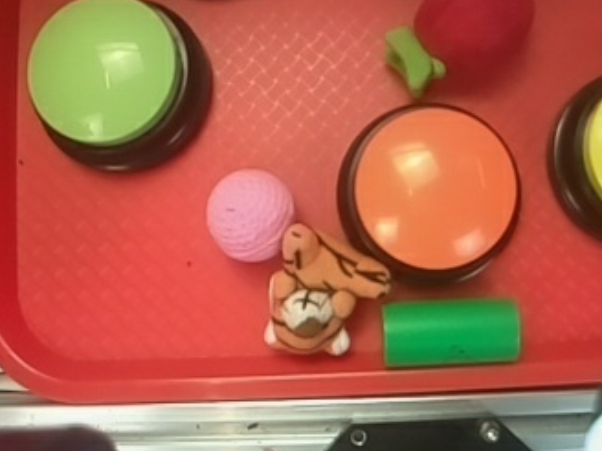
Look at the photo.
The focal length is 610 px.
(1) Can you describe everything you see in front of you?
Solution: A red tray holds round green and orange buttons with black bases, and part of a yellow one shows at the right edge. Between and around them are a pink textured ball, a striped orange toy tiger, a green cylinder and a red toy with a green top. A metal rail with a black part runs below the tray.
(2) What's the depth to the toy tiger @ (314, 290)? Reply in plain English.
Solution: About 0.271 m.
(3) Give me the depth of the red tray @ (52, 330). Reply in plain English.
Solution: 0.304 m, roughly.
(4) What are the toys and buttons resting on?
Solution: They are resting on a red tray with a textured surface.
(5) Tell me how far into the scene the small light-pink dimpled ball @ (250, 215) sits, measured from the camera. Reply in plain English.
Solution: The small light-pink dimpled ball @ (250, 215) sits about 0.268 m away.
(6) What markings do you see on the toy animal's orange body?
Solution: Black stripes
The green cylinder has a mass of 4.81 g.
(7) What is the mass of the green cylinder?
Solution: 4.81 g
